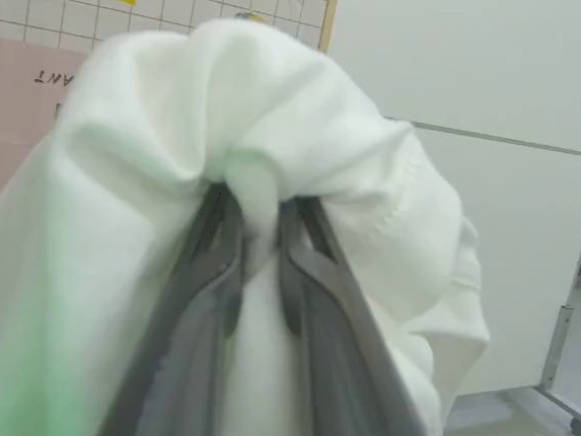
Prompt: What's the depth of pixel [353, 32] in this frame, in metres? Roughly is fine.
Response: 1.18 metres

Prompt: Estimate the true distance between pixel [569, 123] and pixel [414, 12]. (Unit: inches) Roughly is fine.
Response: 27 inches

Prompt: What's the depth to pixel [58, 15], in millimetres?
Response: 698 millimetres

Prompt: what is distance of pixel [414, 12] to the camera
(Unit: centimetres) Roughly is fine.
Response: 124 centimetres

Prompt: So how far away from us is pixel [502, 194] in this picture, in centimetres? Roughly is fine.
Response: 158 centimetres

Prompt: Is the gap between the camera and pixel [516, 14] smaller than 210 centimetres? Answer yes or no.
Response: yes

